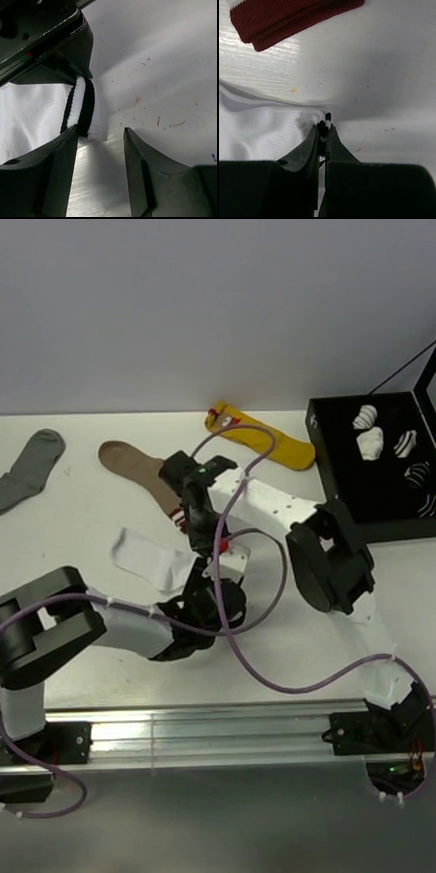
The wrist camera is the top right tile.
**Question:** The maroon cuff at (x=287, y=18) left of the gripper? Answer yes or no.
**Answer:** Yes.

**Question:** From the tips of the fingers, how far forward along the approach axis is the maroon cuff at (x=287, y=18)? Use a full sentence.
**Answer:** In the gripper's forward direction, the gap from the tips to the maroon cuff at (x=287, y=18) measures 1.2 cm.

